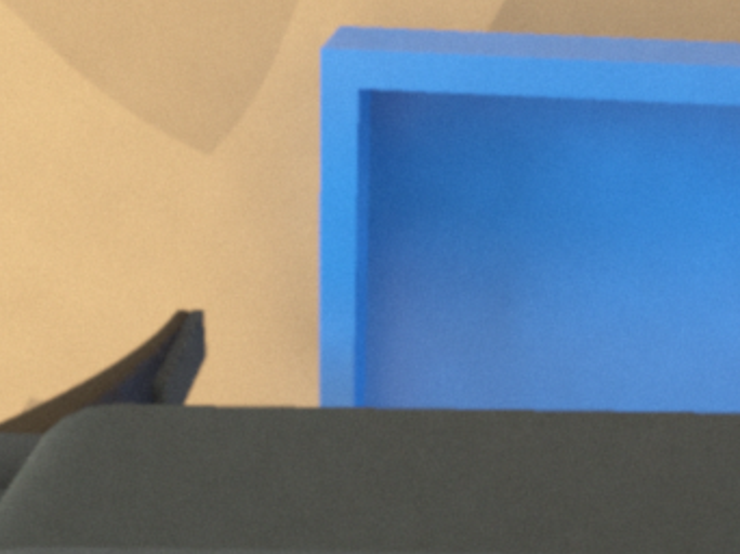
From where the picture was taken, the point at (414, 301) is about 18 centimeters away.
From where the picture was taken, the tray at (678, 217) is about 17 centimeters away.
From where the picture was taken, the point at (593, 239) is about 17 centimeters away.
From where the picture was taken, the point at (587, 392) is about 18 centimeters away.
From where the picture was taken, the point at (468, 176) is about 17 centimeters away.
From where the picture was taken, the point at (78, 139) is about 18 centimeters away.
